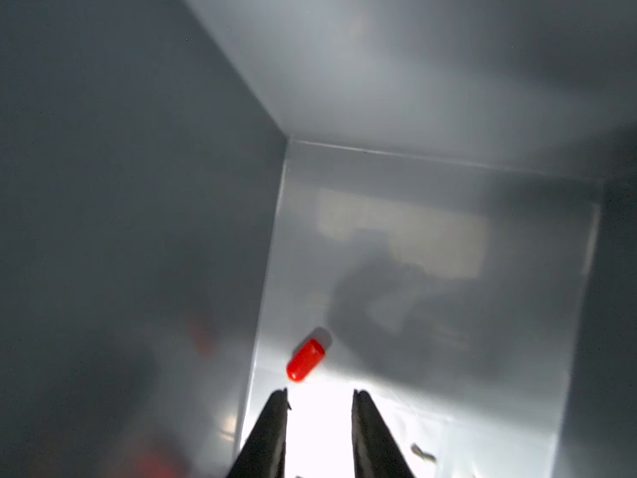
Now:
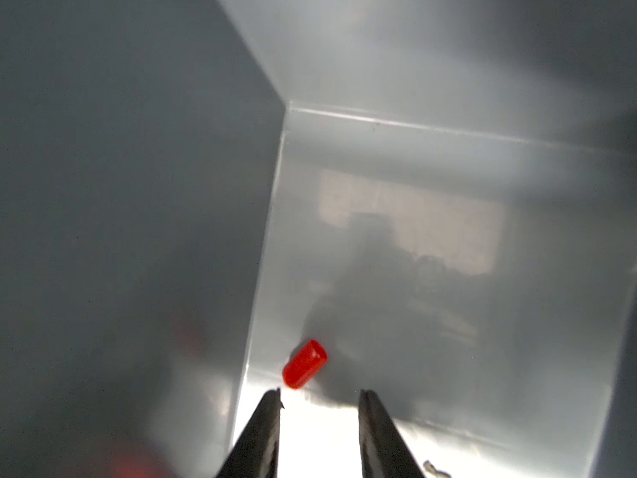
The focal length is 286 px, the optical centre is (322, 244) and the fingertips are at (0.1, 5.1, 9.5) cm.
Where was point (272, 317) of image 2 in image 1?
[278, 320]
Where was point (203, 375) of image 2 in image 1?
[211, 371]
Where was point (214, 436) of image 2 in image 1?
[224, 427]
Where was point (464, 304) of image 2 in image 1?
[442, 305]
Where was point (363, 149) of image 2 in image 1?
[354, 173]
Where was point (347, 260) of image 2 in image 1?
[341, 269]
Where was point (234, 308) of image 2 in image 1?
[245, 311]
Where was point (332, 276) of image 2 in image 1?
[329, 283]
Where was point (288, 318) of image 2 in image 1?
[291, 321]
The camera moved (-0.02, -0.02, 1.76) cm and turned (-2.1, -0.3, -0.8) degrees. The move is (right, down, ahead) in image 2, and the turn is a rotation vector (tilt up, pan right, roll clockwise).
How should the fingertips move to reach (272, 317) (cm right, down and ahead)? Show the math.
Match in image 1: (278, 320)
Lens distortion: small
Corrected for the turn = (278, 320) rotated by (2.1, 0.3, 0.8) degrees = (279, 308)
Shift in y = 308 - 317 = -9 px, too small to triangulate
Depth ≈ 11.7 cm
Right of the camera ≈ -2.0 cm
Down from the camera ≈ 2.8 cm
Offset = (right, down, depth) - fingertips = (-2.0, 2.8, 11.7) - (0.1, 5.1, 9.5) = (-2.1, -2.3, 2.2) cm
If I closed now, would that point be between the fingertips? no
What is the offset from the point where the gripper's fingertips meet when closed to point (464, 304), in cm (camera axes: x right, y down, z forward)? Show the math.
Match in image 1: (442, 305)
Lens distortion: small
Corrected for the turn = (442, 305) rotated by (2.1, 0.3, 0.8) degrees = (442, 296)
Shift in x = 442 - 464 = -22 px
Pixels from centre = 442 - 322 = 120 px
Depth = (focal length × move right - pixels from centre × move ahead) / shift = (286 × (-0.02) - 120 × 1.76) / (-22) = (-5.72 - 211.2) / (-22) = -216.92 / (-22) = 9.9 cm
Right of the camera ≈ 4.9 cm
Down from the camera ≈ 1.9 cm
Offset = (right, down, depth) - fingertips = (4.9, 1.9, 9.9) - (0.1, 5.1, 9.5) = (4.8, -3.2, 0.4) cm
If I closed now, would that point be between the fingertips? no
